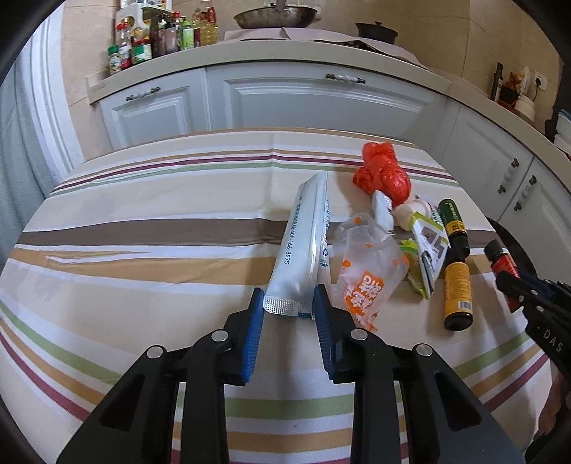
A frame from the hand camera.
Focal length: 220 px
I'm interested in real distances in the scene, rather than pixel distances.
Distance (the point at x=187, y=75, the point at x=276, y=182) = 51.1 cm
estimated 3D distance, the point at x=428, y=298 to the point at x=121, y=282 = 23.4 cm
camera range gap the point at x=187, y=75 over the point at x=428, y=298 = 29.5 cm
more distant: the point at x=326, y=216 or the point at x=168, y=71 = The point at x=168, y=71
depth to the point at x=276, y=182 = 22.7 cm
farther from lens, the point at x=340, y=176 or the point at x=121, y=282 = The point at x=340, y=176
